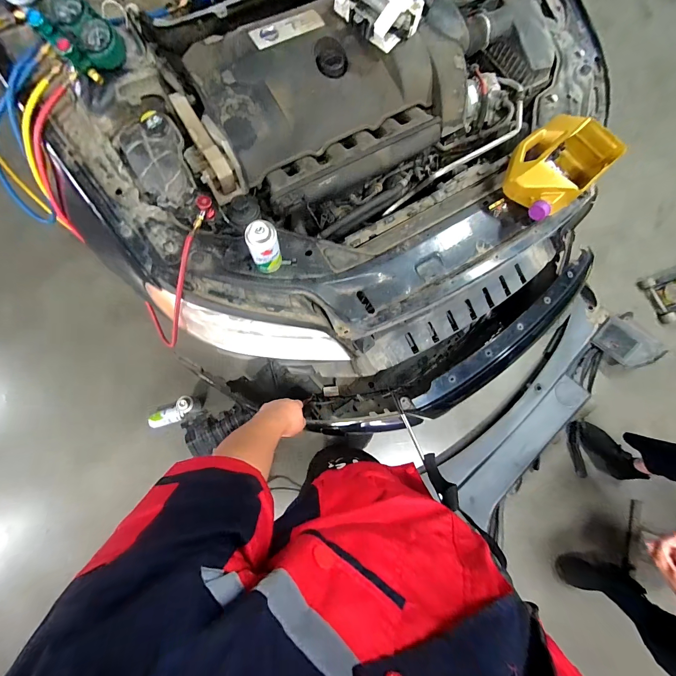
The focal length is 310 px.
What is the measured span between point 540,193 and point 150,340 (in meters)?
1.474

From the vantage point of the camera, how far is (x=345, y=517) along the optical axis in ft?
1.209

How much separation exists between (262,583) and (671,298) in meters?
2.403

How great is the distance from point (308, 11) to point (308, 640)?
3.829ft

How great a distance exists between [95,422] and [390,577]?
4.838ft

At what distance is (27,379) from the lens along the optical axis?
147.6 centimetres

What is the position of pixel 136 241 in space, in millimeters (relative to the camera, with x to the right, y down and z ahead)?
(-469, -225, 718)

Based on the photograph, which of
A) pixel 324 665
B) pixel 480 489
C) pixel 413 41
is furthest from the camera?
pixel 480 489

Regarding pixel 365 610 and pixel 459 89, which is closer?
pixel 365 610

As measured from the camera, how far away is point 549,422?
4.489 ft

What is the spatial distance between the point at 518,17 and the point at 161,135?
107.9cm

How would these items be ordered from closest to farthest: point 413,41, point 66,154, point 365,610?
point 365,610 → point 66,154 → point 413,41

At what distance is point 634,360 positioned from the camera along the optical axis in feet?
4.882

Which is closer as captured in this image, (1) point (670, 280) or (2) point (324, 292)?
(2) point (324, 292)

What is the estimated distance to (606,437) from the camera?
4.388ft

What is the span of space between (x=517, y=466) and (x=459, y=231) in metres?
1.068

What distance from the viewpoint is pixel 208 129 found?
2.472ft

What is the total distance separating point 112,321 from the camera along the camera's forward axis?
52.86 inches

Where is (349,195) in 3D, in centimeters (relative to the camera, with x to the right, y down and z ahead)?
(3.3, -41.1, 89.1)

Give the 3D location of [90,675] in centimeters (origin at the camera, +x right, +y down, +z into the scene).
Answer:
(-11.1, 15.2, 13.8)

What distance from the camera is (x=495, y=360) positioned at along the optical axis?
0.964m

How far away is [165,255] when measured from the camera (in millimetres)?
733

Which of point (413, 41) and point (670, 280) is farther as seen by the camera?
point (670, 280)
